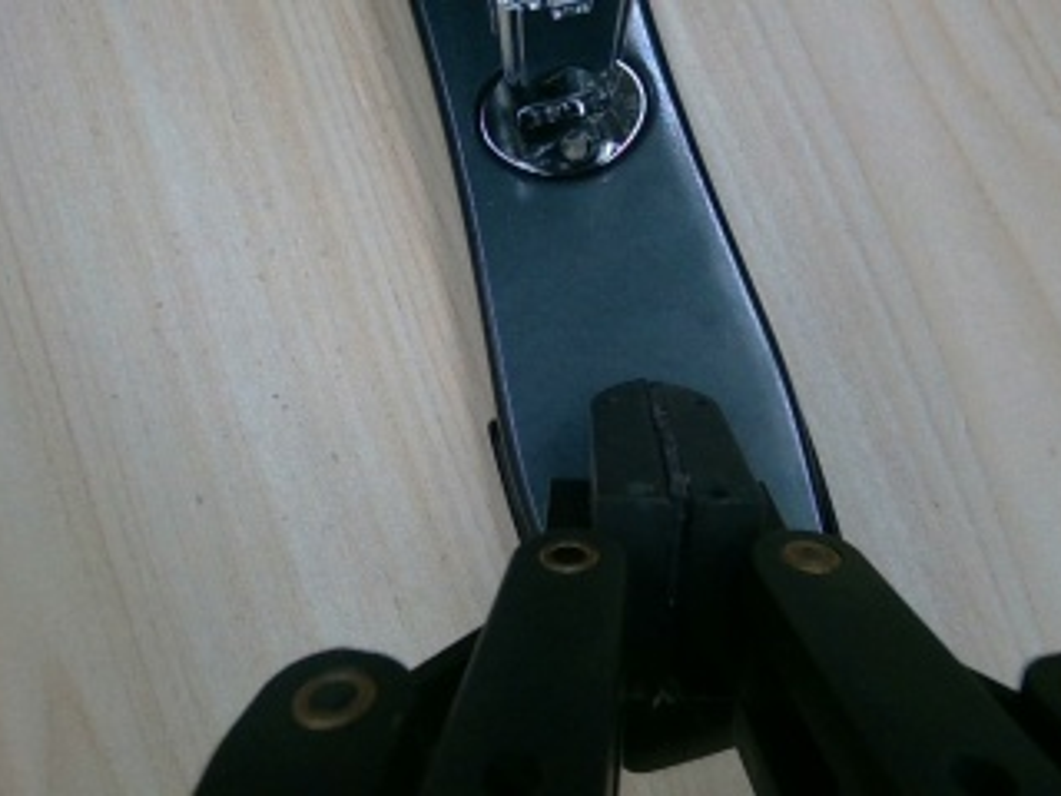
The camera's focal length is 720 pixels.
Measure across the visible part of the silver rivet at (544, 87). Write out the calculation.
True size ≈ 2.7 cm
Opposite edges: (489, 87), (641, 87)
Apparent size = 641 - 489 = 152 px
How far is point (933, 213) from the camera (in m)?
0.135
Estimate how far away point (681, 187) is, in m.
0.126
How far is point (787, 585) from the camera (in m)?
0.066
